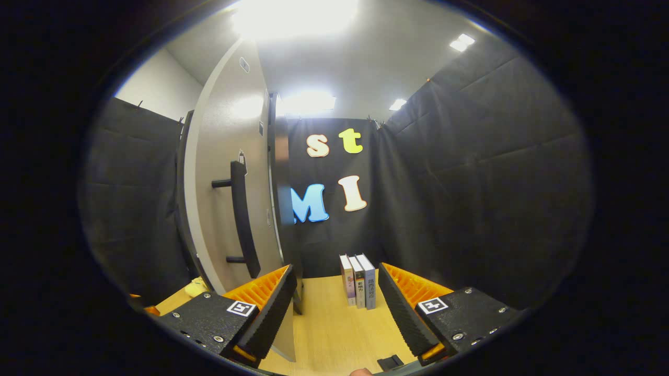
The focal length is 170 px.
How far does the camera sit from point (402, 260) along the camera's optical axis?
0.901 m

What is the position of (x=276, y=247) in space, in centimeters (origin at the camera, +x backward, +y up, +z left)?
(-43.3, -18.0, 16.7)

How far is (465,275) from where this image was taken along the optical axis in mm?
498

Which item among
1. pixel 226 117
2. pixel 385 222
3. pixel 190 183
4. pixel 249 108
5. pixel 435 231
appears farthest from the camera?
pixel 385 222

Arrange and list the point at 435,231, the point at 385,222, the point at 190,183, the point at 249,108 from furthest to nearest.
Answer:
1. the point at 385,222
2. the point at 435,231
3. the point at 249,108
4. the point at 190,183

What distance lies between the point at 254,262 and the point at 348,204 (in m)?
0.985

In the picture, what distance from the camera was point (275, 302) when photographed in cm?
8.3

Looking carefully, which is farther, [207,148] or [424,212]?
[424,212]

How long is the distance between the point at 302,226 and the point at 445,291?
1021mm

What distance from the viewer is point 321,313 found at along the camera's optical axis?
517 millimetres

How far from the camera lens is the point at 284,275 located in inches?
4.76

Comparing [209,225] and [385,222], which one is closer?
[209,225]

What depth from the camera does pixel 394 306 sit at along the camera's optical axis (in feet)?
0.283

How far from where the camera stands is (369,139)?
4.345 ft

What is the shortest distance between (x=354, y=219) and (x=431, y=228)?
1.690ft

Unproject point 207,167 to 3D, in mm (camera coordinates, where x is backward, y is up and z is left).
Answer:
(-133, 28, 130)

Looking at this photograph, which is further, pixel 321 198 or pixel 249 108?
pixel 321 198

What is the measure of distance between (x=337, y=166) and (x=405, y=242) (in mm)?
735

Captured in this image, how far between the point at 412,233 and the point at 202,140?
1001mm

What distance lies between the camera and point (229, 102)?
6.68 inches

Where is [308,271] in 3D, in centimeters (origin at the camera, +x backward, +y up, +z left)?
(-97.3, -58.4, 17.3)

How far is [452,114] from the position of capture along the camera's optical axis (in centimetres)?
55.5
